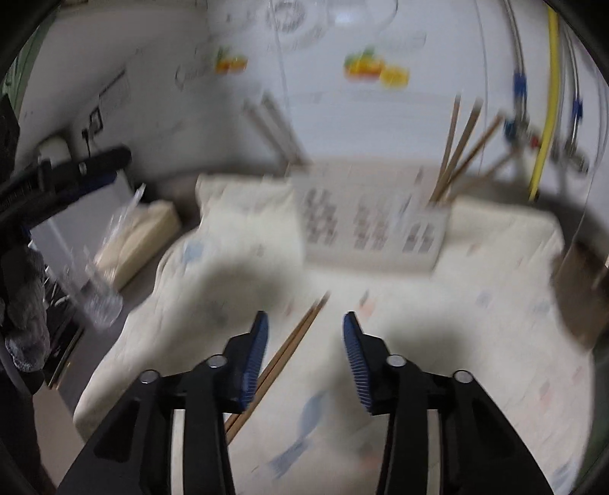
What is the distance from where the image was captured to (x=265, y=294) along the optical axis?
305 mm

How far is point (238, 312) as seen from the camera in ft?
0.942

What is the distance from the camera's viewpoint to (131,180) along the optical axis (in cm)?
50.1

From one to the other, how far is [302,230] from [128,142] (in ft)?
1.885

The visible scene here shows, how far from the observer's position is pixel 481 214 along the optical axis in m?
0.304

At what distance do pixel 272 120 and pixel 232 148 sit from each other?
0.105m

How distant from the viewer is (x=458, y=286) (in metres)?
0.267

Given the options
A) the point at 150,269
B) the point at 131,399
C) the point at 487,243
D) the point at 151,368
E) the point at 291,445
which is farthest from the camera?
the point at 150,269

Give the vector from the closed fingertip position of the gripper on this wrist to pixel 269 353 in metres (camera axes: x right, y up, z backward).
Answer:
(-0.038, -0.066, -0.109)

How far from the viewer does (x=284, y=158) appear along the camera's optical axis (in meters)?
0.395

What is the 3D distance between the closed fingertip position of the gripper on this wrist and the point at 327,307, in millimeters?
153

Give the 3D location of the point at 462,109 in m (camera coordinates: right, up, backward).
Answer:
(0.242, 0.228, -0.242)

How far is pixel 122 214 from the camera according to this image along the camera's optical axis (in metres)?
0.373

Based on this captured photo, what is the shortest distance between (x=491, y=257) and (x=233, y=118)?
51.1 cm

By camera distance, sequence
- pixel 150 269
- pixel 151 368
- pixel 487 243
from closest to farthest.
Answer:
pixel 151 368
pixel 487 243
pixel 150 269

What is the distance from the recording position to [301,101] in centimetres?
31.7

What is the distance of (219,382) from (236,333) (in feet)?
0.672

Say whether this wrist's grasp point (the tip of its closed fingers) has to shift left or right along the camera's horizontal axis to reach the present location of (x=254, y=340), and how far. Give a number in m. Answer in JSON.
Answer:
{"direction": "left", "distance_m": 0.022}

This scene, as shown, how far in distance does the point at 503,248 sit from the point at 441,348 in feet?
0.791

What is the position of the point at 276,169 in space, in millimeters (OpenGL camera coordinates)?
(-47, 155, -382)

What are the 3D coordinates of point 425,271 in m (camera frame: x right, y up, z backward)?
(0.164, -0.016, -0.287)

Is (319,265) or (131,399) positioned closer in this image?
(131,399)

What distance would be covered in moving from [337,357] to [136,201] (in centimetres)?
45.9

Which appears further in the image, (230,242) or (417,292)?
(230,242)

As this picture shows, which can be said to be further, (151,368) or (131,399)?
(151,368)

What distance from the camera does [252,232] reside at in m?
0.411

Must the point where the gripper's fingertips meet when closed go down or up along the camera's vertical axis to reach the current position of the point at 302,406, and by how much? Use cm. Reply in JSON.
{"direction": "down", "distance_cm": 10.1}
